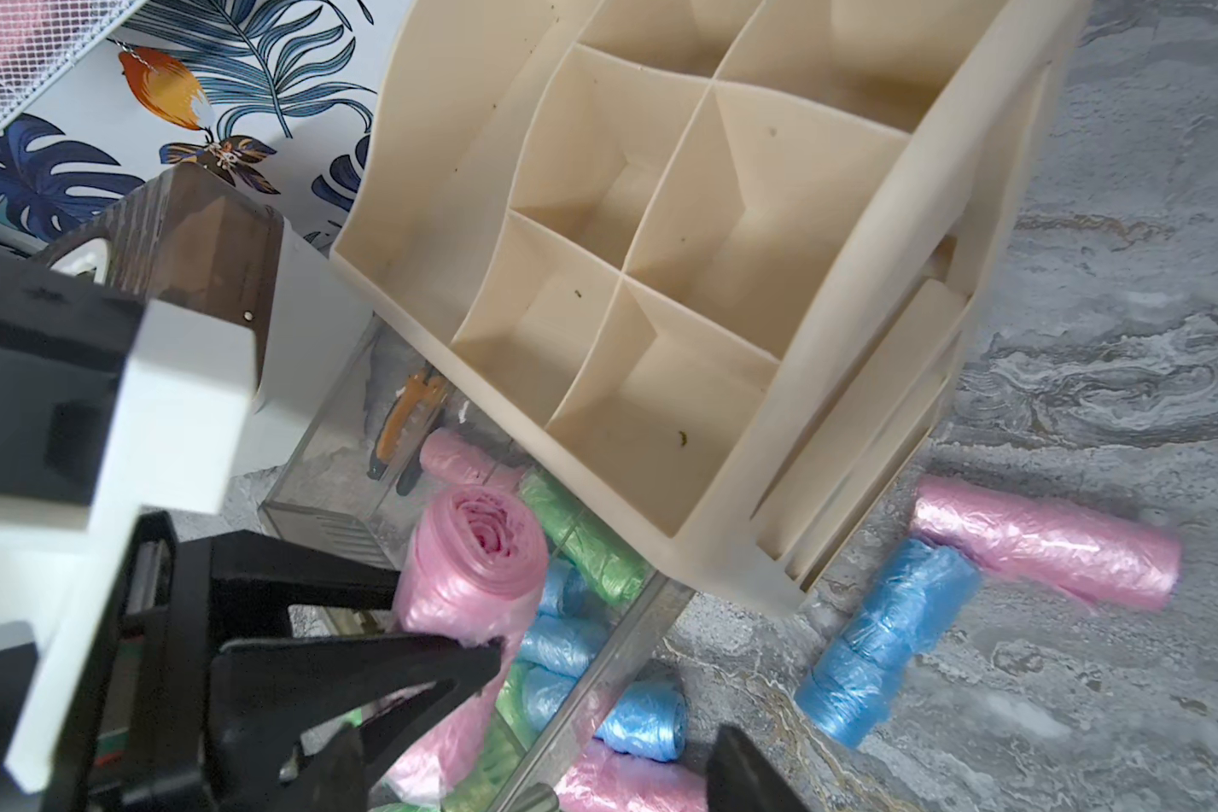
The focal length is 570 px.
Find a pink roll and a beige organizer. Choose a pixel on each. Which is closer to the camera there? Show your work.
Pink roll: at (1104, 558), depth ≈ 27.5 cm
Beige organizer: at (705, 142), depth ≈ 15.8 cm
Comparison: 15.8 < 27.5
Closer to the camera: beige organizer
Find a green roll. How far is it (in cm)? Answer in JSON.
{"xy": [614, 569], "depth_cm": 39.0}
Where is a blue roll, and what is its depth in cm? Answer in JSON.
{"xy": [643, 729], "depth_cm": 34.9}
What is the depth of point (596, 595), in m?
0.410
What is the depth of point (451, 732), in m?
0.185
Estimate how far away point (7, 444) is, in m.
0.109
